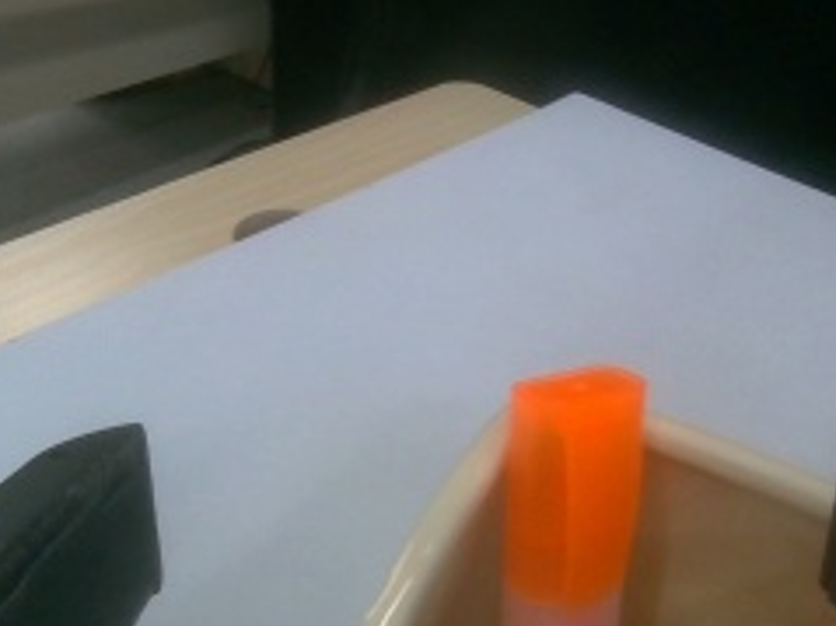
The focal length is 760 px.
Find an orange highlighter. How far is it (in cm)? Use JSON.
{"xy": [571, 575], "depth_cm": 13.6}
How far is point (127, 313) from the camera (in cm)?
32.3
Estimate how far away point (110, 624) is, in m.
0.08
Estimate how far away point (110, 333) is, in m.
0.31
